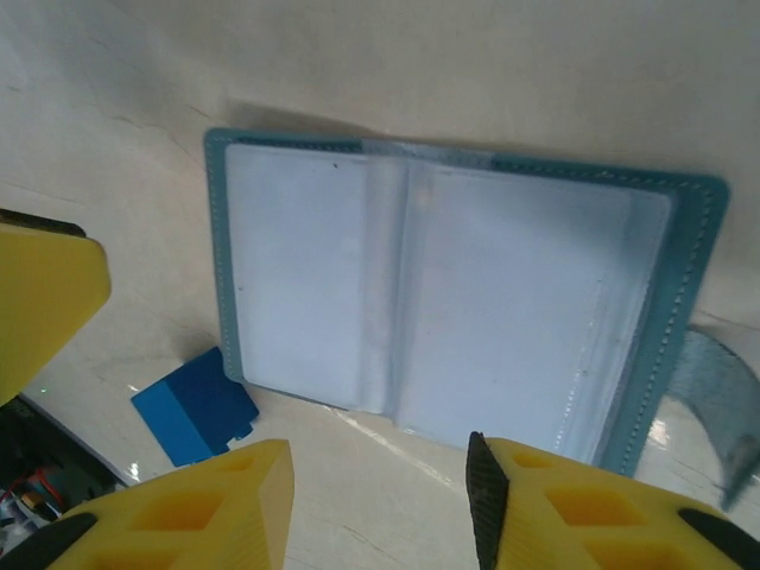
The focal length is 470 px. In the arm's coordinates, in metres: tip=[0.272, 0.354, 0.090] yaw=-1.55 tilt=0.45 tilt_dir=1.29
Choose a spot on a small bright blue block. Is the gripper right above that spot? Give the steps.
Small bright blue block: pixel (194, 410)
Going straight down, the gripper lands at: (464, 337)
Offset right in the picture ~ -0.110 m
Offset up in the picture ~ -0.048 m
Picture right, in the arm's axes = (cos(yaw), sin(yaw)) = (cos(-1.55), sin(-1.55)) = (0.021, -1.000)
Picture up, in the arm's axes = (-sin(yaw), cos(yaw)) = (1.000, 0.021)
Move = offset right * picture right + offset up * picture up = -0.110 * (0.021, -1.000) + (-0.048) * (1.000, 0.021) = (-0.050, 0.109) m
Goal = tip + move = (0.272, 0.354) + (-0.050, 0.109) = (0.222, 0.463) m
Distance to move = sqrt((-0.050)**2 + 0.109**2) = 0.120 m
Lined up (within 0.02 m)? 0.120 >= 0.02, so no
